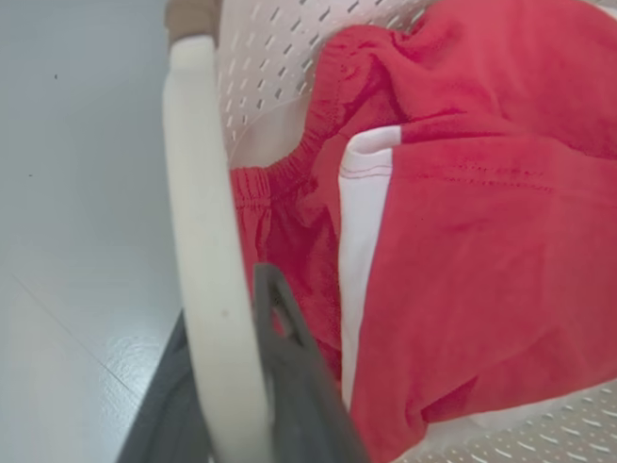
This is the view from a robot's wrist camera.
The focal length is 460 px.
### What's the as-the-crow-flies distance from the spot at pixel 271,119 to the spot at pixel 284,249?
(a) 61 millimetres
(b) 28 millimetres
a

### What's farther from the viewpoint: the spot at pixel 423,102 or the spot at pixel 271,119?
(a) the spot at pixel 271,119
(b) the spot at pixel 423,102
a

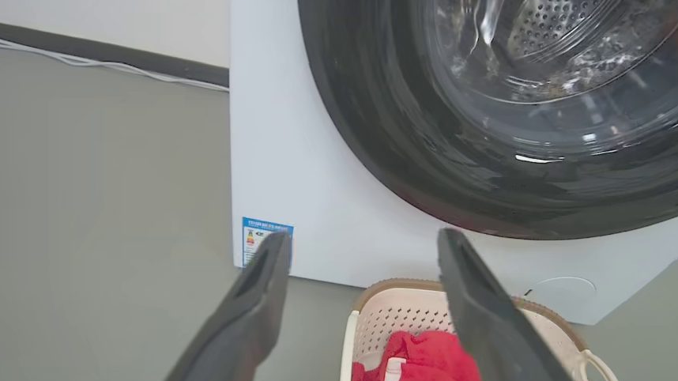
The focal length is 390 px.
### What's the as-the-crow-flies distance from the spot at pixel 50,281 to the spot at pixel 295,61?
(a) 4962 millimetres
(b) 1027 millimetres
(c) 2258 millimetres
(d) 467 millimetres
d

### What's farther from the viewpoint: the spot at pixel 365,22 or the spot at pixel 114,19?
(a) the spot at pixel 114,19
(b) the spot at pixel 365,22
a

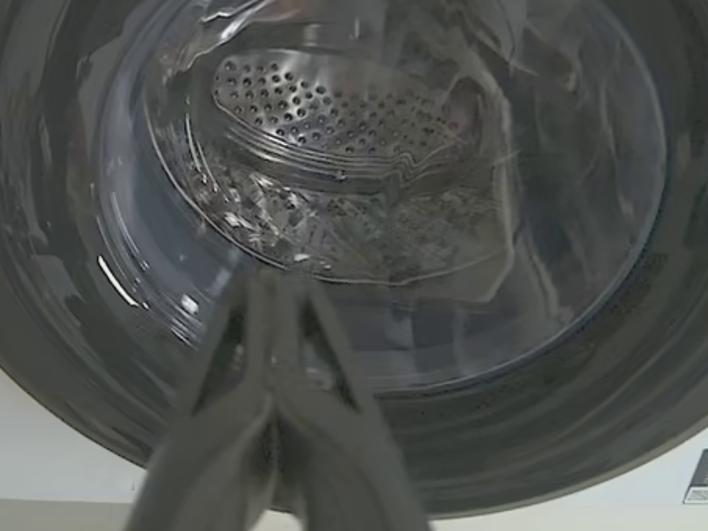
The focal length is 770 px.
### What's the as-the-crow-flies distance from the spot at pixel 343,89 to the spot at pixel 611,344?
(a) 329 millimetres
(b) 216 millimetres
b

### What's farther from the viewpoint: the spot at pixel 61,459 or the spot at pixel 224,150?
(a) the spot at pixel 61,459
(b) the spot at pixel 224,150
a

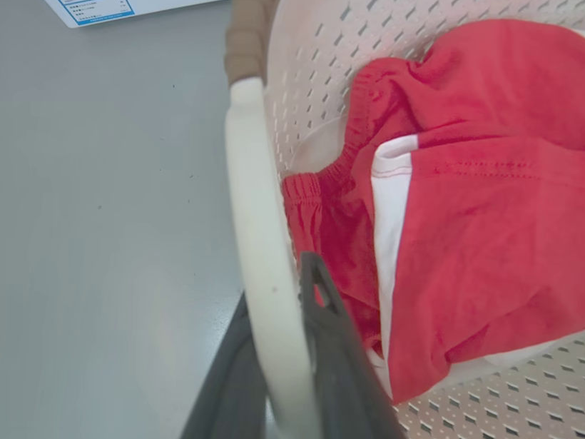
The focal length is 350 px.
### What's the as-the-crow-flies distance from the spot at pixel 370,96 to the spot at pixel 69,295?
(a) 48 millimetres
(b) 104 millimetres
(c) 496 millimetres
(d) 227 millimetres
d

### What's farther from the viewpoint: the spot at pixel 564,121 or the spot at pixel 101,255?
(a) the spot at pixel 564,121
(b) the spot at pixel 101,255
b

